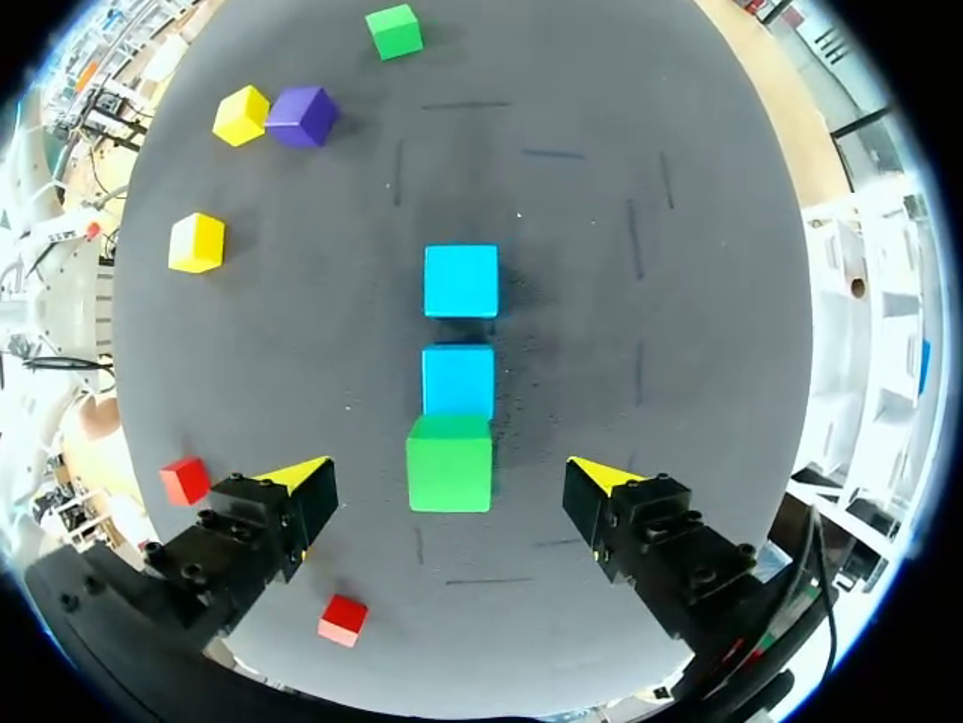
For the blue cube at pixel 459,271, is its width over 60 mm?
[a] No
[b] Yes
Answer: a
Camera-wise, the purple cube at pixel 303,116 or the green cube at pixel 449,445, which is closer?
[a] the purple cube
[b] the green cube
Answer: b
